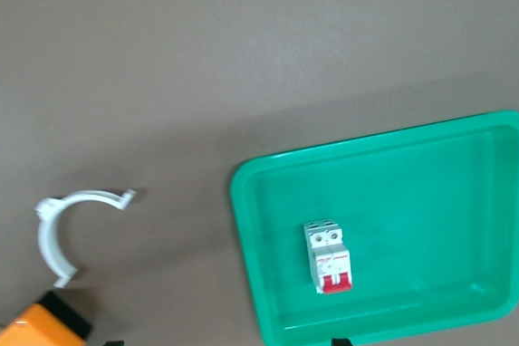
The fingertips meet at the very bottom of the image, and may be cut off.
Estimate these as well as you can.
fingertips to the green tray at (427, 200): 35.1 cm
